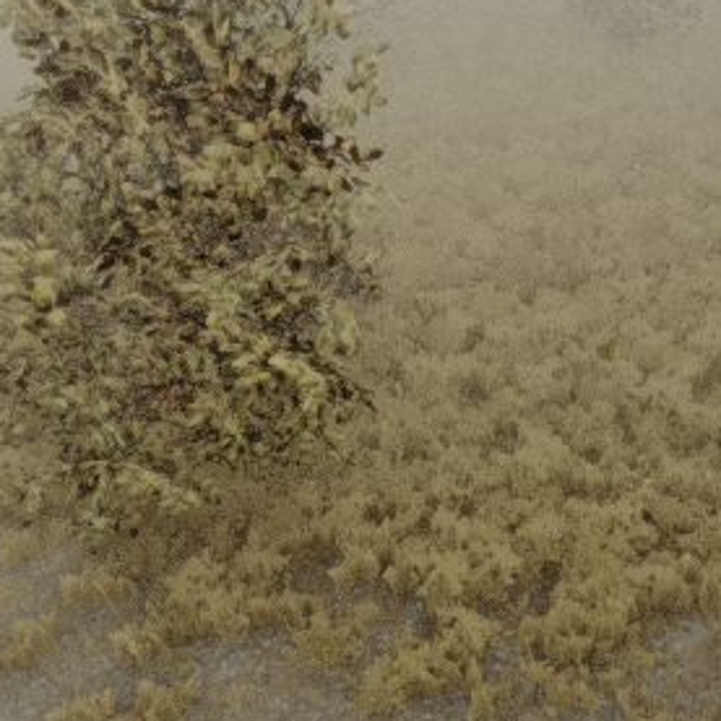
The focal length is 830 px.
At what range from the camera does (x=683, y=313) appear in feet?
35.9

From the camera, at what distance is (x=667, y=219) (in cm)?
1288

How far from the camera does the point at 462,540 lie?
7632 mm

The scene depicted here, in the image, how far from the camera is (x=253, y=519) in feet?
26.6

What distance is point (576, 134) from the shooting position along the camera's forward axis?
1678 cm

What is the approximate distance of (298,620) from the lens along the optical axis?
7.10 metres

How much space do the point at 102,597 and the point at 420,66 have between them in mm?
16374

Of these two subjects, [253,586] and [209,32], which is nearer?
[209,32]

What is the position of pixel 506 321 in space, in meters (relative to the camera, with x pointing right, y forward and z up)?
(1.93, 10.73, 0.49)

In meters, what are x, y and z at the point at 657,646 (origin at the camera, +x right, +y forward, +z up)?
(2.53, 6.72, -2.43)

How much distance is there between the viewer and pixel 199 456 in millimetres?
6406

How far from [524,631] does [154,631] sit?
3.08m

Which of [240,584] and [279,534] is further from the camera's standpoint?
[279,534]

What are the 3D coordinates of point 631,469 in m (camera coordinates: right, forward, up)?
(2.99, 8.83, -1.21)

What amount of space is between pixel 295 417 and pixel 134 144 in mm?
2305

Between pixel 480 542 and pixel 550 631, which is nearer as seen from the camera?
pixel 550 631

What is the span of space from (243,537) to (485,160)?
981 centimetres

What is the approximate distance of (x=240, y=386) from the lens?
4798 mm

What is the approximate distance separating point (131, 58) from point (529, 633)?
519cm

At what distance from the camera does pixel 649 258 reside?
1223cm

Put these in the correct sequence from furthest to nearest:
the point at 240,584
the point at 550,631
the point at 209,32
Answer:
the point at 240,584, the point at 550,631, the point at 209,32

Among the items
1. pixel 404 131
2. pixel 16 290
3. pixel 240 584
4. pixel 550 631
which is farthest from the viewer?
pixel 404 131

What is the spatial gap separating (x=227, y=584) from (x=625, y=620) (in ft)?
11.5
